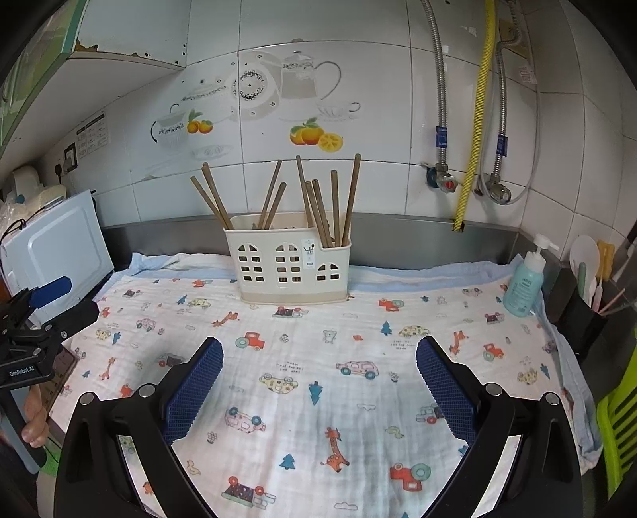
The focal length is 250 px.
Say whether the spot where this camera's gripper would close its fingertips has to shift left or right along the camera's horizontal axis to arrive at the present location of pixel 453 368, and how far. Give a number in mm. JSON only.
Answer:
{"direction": "right", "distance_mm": 51}

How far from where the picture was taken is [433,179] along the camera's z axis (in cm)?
42.3

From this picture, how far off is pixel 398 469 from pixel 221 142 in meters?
0.595

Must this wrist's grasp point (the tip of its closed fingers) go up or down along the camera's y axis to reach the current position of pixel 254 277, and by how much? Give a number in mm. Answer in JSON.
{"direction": "up", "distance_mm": 26}

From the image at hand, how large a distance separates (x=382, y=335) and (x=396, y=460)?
0.191 m

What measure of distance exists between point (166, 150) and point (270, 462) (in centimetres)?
60.2

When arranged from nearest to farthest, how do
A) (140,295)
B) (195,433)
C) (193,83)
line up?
(195,433)
(193,83)
(140,295)

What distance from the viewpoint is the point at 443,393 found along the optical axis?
79mm

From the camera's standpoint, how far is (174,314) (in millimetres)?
390

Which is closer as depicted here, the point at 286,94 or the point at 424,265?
the point at 286,94

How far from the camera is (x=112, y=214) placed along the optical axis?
51.8cm

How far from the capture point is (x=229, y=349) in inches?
13.13

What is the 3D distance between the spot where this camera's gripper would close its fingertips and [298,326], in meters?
0.251

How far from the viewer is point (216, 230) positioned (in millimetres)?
501

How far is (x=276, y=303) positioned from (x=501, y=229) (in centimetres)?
52.0

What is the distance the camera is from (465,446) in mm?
187

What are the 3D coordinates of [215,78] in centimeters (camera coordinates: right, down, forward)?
(-20.5, -38.5, 34.6)

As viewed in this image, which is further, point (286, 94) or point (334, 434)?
point (286, 94)

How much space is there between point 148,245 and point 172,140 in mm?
284

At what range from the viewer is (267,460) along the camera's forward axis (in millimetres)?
199

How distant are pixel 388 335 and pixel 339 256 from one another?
0.143m

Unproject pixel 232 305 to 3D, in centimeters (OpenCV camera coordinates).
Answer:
(-15.3, 6.1, 41.9)

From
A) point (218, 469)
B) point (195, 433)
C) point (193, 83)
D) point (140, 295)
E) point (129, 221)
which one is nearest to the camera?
point (218, 469)

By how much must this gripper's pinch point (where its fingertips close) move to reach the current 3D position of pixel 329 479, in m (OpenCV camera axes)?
(0.011, 0.173, 0.052)

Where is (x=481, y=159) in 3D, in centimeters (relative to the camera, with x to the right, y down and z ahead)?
(32.6, -22.3, 37.0)

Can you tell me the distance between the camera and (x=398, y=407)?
0.820 ft

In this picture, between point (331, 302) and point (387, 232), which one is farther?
point (387, 232)
